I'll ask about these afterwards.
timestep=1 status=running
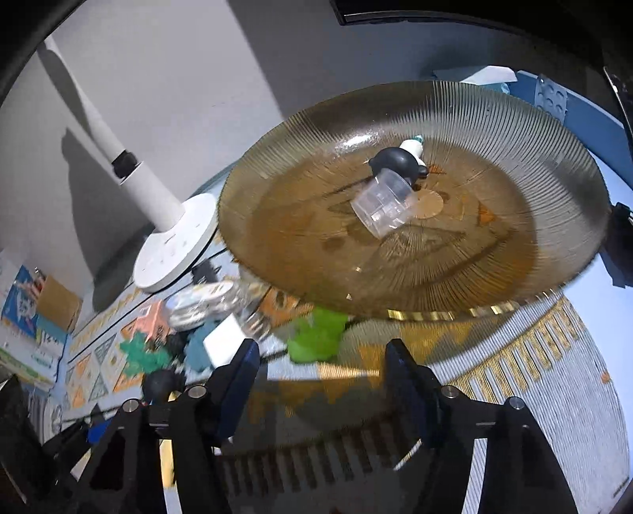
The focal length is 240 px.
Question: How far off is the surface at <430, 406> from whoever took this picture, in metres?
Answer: 0.067 m

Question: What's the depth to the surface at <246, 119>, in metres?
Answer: 0.277 m

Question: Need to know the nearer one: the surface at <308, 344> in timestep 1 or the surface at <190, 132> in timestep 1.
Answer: the surface at <308, 344> in timestep 1

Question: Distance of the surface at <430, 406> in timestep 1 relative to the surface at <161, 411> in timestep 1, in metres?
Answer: 0.093 m

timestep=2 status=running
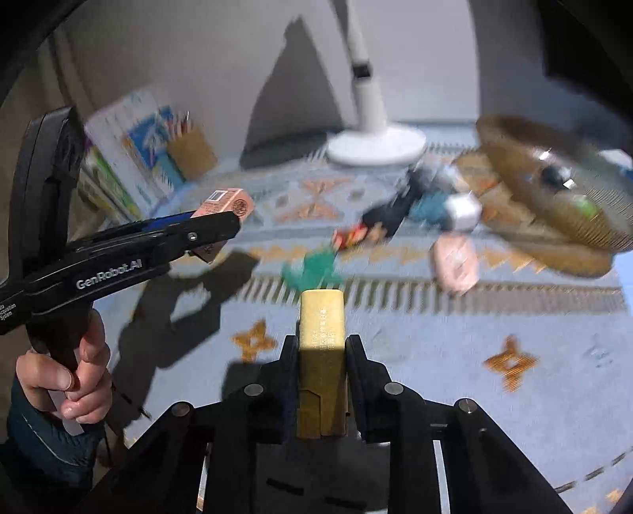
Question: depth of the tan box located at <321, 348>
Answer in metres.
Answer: 0.112 m

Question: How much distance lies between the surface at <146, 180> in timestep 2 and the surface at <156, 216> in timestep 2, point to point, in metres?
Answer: 0.100 m

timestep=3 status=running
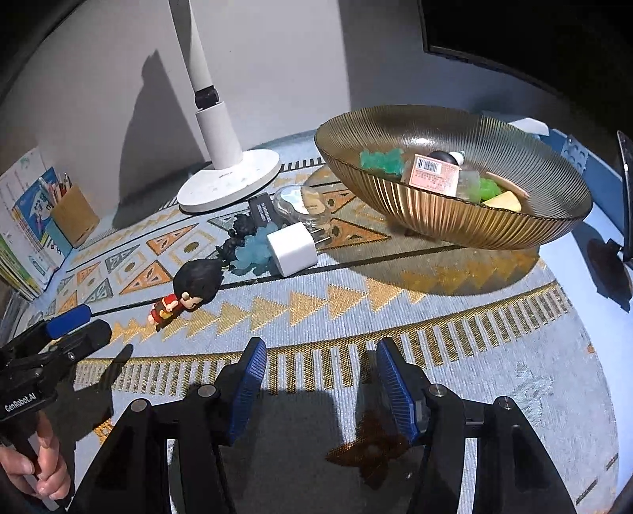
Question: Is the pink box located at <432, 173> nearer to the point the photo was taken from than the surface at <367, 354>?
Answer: no

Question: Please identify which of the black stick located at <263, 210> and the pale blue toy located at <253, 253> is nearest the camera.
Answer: the pale blue toy

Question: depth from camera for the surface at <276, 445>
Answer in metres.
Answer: 0.104 m

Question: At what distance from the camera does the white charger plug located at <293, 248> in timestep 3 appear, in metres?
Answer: 0.161 m

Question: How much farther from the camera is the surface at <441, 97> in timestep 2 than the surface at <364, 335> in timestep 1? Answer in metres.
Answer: 0.161 m

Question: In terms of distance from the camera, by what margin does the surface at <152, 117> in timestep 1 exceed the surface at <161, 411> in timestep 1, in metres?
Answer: 0.157 m

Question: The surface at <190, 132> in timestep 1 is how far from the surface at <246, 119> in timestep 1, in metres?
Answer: 0.083 m

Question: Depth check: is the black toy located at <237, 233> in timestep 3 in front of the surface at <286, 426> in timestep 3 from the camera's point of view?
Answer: no

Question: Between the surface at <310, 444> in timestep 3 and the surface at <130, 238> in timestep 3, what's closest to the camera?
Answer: the surface at <310, 444> in timestep 3

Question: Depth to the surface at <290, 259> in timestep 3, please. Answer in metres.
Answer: 0.164 m

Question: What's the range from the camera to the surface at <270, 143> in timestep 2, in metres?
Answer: 0.467 m

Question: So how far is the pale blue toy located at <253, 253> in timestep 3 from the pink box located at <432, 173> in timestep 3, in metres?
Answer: 0.154 m

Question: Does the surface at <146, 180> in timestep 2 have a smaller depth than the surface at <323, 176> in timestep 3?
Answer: no

